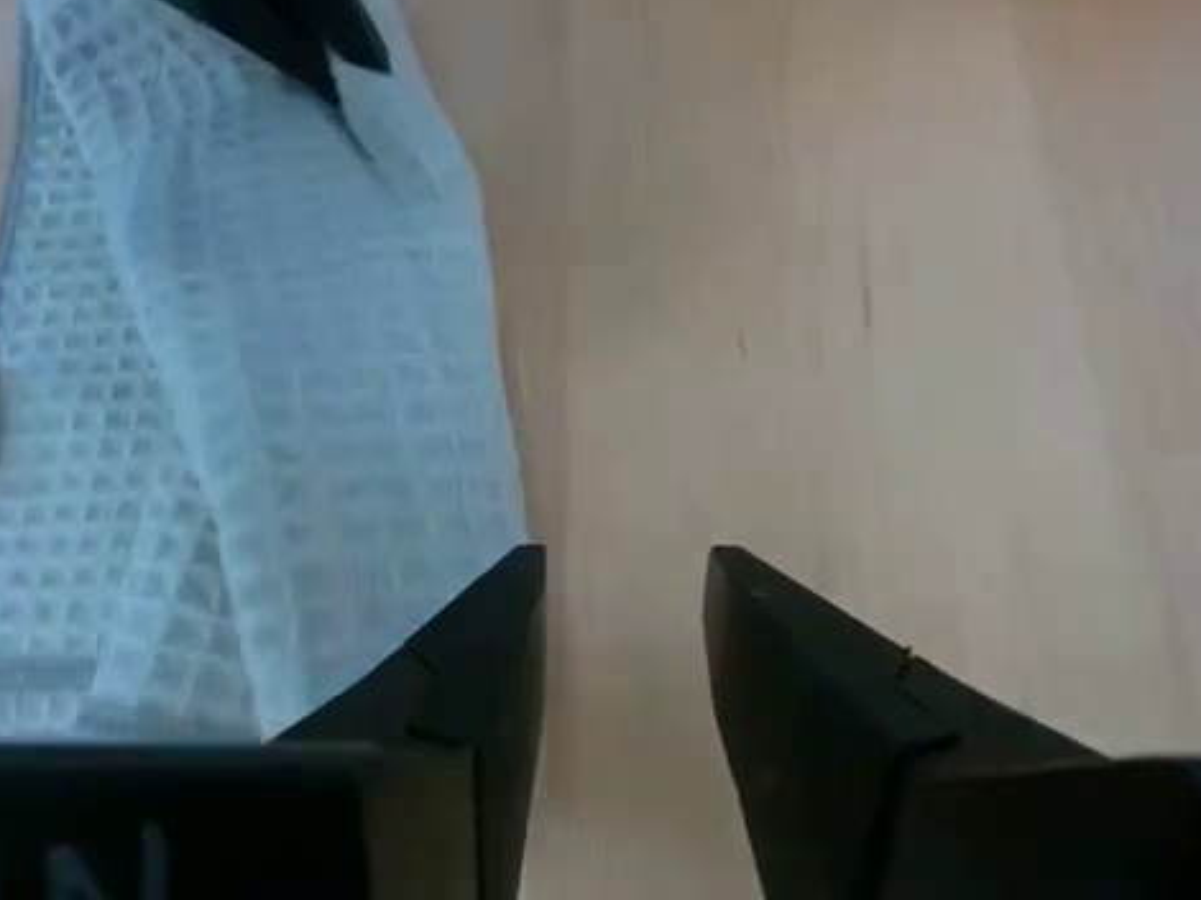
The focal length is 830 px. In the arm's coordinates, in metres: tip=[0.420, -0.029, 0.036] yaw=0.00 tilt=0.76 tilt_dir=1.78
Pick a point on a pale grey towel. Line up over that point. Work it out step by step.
Pale grey towel: at (215, 366)
Spot straight below the gripper: (656, 639)
Error right in the picture ≈ -0.079 m
Error up in the picture ≈ 0.050 m
Picture right, in the arm's axes = (cos(yaw), sin(yaw)) = (cos(0.00), sin(0.00)) = (1.000, 0.000)
Picture up, in the arm's axes = (-sin(yaw), cos(yaw)) = (0.000, 1.000)
Move = error right × picture right + error up × picture up = -0.079 × (1.000, 0.000) + 0.050 × (0.000, 1.000) = (-0.079, 0.050) m
New position = tip + move = (0.420, -0.029) + (-0.079, 0.050) = (0.341, 0.021) m
Length of the move = √((-0.079)² + 0.050²) = 0.093 m
Already lined up (within 0.02 m)? 0.093 ≥ 0.02, so no
